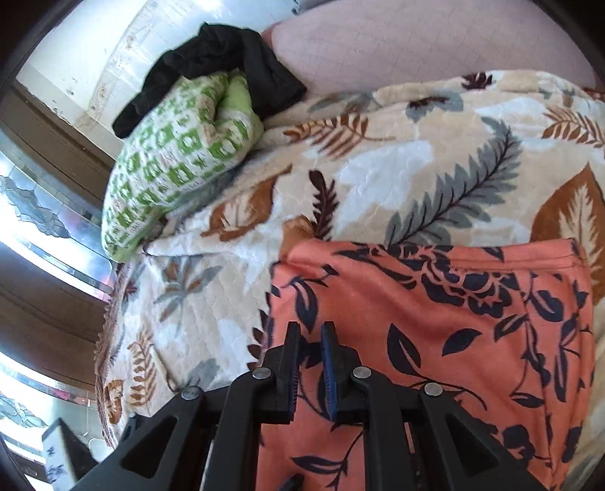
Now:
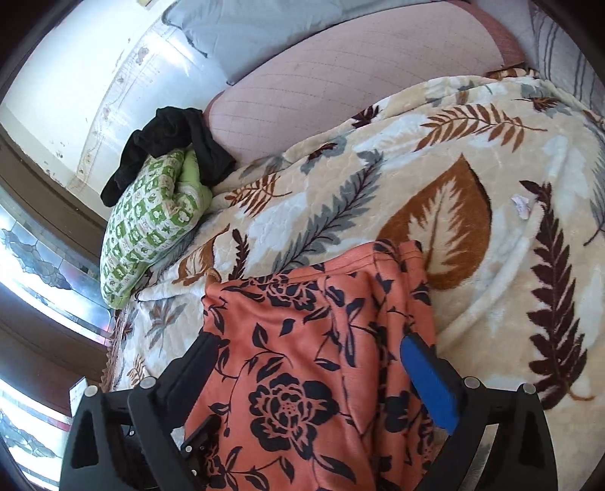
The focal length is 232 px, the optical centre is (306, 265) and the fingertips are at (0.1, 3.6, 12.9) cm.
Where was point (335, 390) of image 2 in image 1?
[536, 433]
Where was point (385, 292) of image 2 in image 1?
[578, 306]
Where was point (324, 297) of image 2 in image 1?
[524, 302]
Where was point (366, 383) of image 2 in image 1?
[567, 419]
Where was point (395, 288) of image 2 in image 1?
[589, 303]
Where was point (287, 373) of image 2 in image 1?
[476, 418]
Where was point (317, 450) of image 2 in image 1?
out of view
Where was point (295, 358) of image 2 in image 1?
[487, 393]
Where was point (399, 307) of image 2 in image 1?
[590, 326]
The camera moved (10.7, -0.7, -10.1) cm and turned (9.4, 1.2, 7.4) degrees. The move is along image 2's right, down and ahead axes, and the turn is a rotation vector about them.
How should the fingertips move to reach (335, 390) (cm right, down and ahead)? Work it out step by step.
Same point in image 1: (536, 433)
Lens distortion: too large to triangulate
Depth by eye ≈ 13.7 cm
Right of the camera ≈ 1.9 cm
Down from the camera ≈ 8.3 cm
From the fingertips = (right, down, depth) - fingertips = (1.9, 8.3, 13.7) - (0.1, 3.6, 12.9) = (1.8, 4.7, 0.8) cm
Between the fingers? no
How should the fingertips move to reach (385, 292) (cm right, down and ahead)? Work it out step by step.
Same point in image 1: (578, 306)
Lens distortion: too large to triangulate
Depth by eye ≈ 16.1 cm
Right of the camera ≈ 5.7 cm
Down from the camera ≈ 1.9 cm
From the fingertips = (right, down, depth) - fingertips = (5.7, 1.9, 16.1) - (0.1, 3.6, 12.9) = (5.6, -1.7, 3.2) cm
Between the fingers? no
